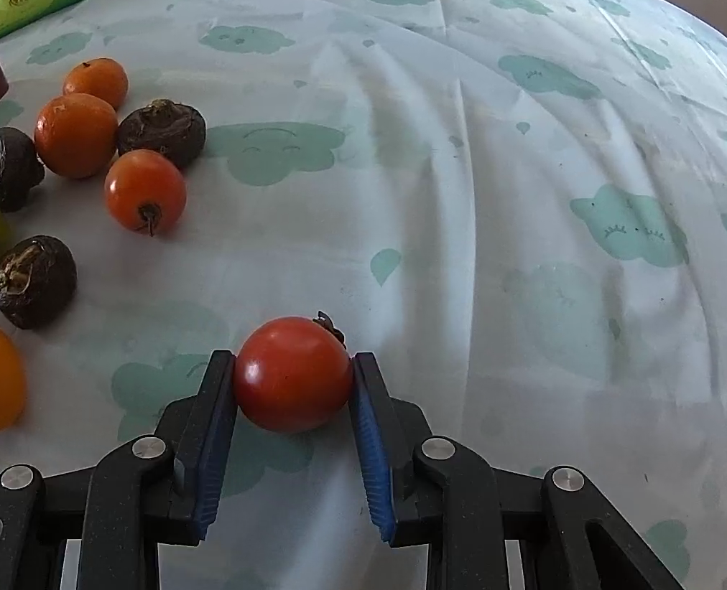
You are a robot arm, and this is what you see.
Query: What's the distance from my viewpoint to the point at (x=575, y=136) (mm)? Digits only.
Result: 205
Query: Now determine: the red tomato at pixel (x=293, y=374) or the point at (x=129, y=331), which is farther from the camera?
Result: point at (x=129, y=331)
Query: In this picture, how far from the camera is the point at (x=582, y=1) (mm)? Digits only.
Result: 347
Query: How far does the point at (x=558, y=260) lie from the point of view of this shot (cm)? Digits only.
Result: 16.2
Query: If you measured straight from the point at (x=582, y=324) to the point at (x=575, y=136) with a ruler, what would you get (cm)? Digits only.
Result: 11.3
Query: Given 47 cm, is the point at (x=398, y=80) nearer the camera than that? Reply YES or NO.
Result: YES
